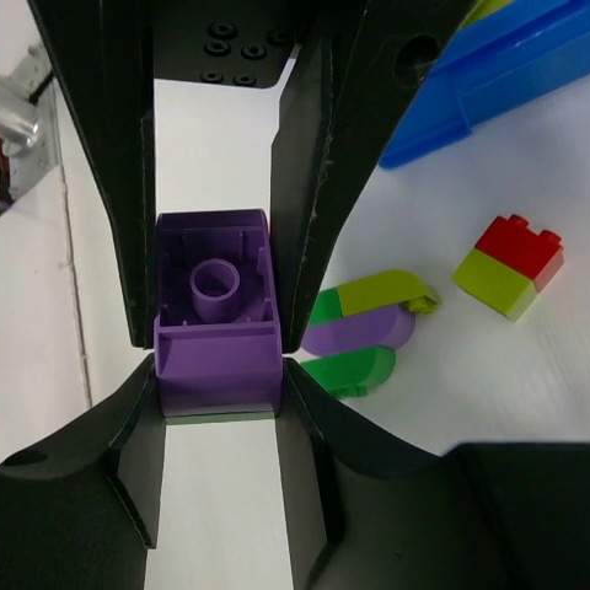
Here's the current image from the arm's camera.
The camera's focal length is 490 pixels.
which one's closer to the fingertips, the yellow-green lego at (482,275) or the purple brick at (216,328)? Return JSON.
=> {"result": "purple brick"}
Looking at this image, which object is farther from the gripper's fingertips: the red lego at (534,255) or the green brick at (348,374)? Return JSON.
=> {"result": "red lego"}
